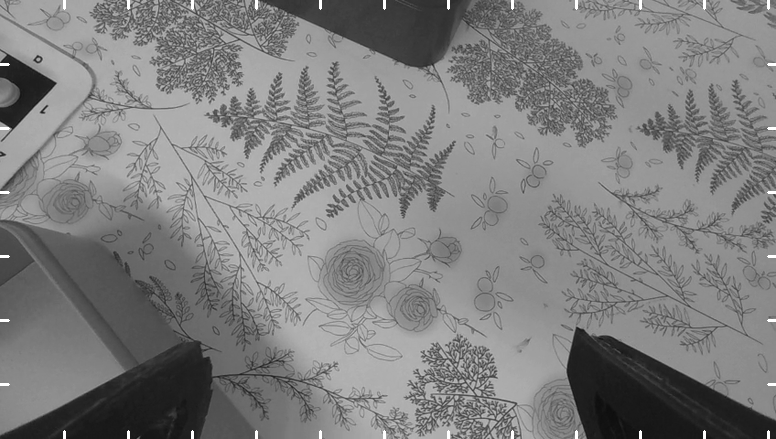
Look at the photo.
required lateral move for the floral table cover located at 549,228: Right.
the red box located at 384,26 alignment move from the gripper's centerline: 0.010 m to the left, 0.077 m up.
